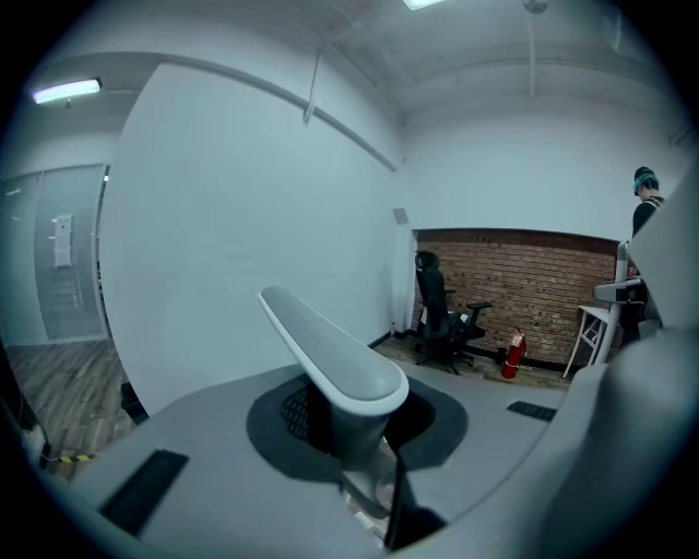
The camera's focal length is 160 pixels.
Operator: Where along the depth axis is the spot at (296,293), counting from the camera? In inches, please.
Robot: I'd say 40.2 inches.
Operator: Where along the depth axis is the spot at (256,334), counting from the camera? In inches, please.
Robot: I'd say 33.1 inches.
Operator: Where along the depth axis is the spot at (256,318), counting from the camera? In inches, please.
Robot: I'd say 33.0 inches.
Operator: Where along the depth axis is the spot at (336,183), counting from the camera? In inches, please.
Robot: I'd say 44.9 inches.
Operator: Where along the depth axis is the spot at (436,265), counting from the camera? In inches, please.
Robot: I'd say 47.1 inches.
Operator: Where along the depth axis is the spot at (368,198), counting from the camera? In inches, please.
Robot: I'd say 56.5 inches.
